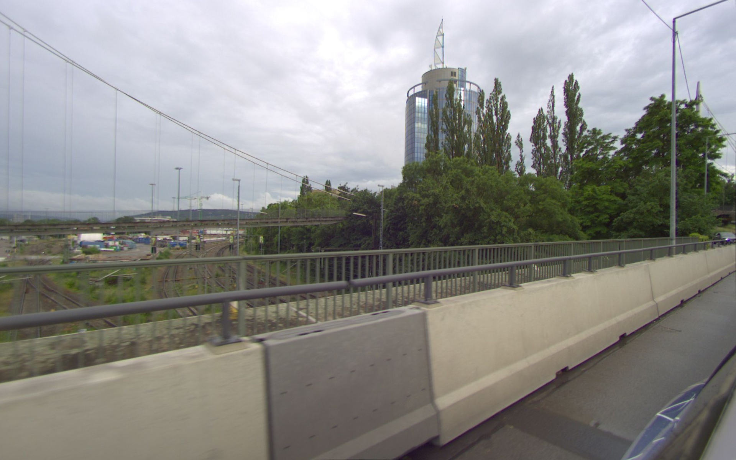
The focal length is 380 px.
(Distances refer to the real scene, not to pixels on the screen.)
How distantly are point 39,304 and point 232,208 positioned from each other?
84.3ft

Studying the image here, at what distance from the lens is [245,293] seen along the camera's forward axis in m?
53.1

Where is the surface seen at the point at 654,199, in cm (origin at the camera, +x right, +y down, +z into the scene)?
(2773, -240, 3616)

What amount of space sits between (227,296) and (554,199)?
41.4 metres

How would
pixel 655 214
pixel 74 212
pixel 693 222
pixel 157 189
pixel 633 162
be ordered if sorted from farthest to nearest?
1. pixel 633 162
2. pixel 157 189
3. pixel 74 212
4. pixel 655 214
5. pixel 693 222

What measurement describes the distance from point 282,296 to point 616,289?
1968 inches

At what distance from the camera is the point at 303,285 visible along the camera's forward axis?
61.0 metres

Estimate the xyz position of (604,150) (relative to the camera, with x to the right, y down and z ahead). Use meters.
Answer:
(27.87, -8.35, 43.90)

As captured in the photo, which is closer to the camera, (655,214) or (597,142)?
(655,214)

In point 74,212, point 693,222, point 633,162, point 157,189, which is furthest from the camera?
point 633,162

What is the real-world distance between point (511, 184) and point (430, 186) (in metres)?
9.36

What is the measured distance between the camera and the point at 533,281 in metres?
8.18

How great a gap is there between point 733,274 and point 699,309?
8.23m

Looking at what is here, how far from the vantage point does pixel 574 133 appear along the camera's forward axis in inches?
2824

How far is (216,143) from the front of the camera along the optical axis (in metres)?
49.0

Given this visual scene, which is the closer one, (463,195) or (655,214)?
(463,195)

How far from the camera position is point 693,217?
33.4 m

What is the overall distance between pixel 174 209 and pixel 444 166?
101 feet

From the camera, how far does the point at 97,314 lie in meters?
40.7

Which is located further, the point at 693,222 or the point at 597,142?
the point at 597,142

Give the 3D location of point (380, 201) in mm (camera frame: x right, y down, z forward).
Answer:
(2192, -2967, 49345)

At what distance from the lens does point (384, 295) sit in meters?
46.0

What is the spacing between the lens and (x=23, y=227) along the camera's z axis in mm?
34665
